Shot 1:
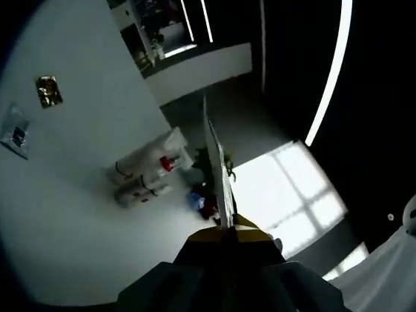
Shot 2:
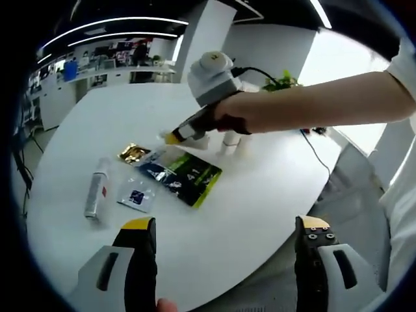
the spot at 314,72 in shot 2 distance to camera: 1.59 m
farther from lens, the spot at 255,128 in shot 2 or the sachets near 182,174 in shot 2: the sachets near 182,174 in shot 2
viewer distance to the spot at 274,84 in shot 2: 0.89 m
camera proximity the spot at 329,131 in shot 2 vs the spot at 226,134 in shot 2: the spot at 226,134 in shot 2
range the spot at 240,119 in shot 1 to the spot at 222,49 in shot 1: 1.45 m
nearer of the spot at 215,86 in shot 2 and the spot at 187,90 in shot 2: the spot at 215,86 in shot 2
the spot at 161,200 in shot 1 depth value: 0.51 m
